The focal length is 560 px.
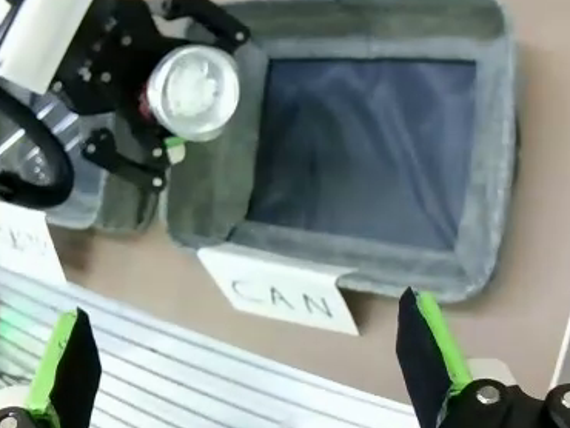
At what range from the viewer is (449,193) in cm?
46.7

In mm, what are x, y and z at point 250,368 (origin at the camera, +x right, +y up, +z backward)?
(-41, -194, -684)

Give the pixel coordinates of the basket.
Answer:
(493, 143)

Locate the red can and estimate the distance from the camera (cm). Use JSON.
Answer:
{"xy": [193, 90], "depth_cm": 29.0}

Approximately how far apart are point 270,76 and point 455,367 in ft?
1.551

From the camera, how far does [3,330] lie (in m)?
0.886

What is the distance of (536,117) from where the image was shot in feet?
1.463

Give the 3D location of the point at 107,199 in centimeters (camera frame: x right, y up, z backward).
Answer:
(-17.4, 1.4, -52.9)

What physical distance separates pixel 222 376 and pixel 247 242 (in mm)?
252

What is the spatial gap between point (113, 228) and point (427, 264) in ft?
1.036

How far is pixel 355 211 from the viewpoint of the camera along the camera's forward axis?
19.78 inches

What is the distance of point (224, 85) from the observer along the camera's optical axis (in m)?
0.295

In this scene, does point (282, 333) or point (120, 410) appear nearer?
point (282, 333)

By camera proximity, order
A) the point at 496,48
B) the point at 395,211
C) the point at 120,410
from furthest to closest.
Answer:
the point at 120,410 → the point at 395,211 → the point at 496,48

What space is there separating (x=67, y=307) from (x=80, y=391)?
764 mm

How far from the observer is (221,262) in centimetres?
46.3

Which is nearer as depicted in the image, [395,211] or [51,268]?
[395,211]

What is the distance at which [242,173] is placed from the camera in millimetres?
547

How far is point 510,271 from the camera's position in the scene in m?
0.443
